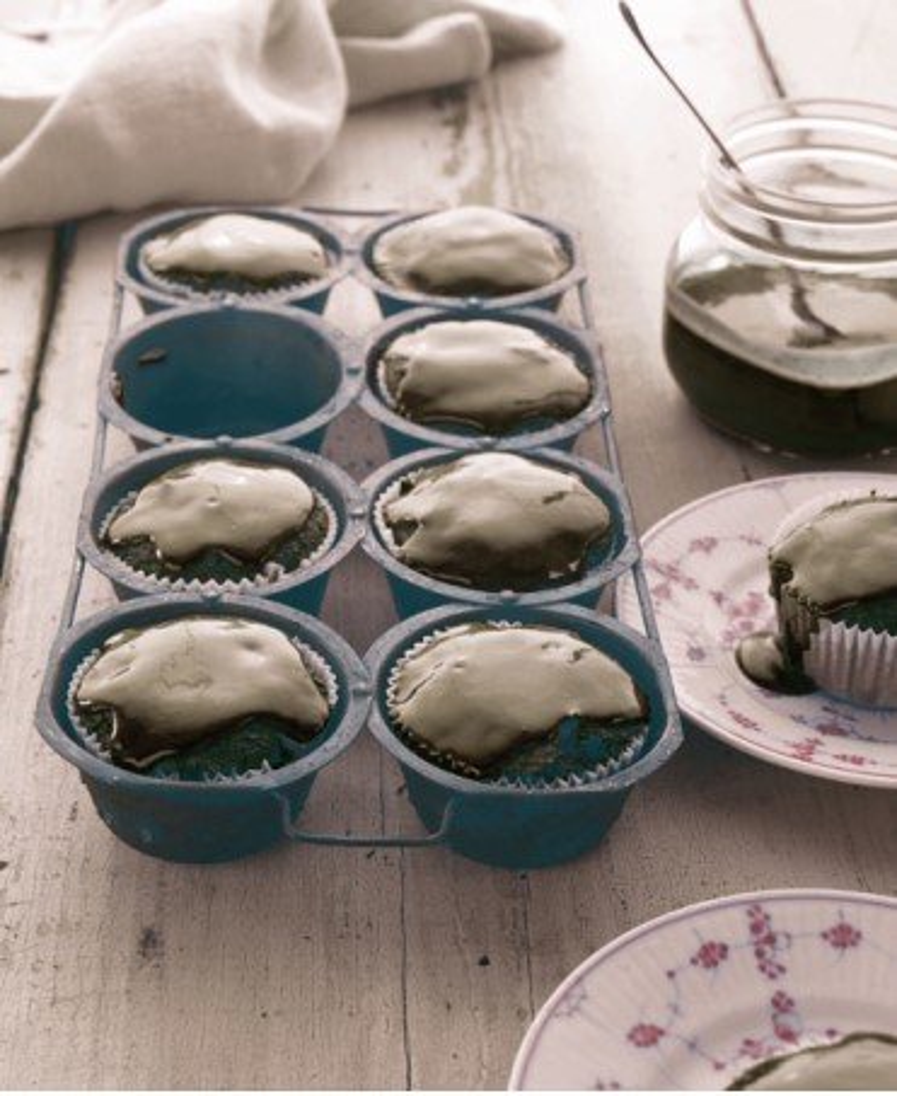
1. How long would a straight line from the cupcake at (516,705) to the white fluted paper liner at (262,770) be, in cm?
approx 6.6 cm
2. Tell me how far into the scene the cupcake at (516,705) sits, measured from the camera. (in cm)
Roughly 68.7 cm.
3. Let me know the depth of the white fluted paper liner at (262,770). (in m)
0.684 m.
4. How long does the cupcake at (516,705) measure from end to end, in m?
0.066 m end to end.
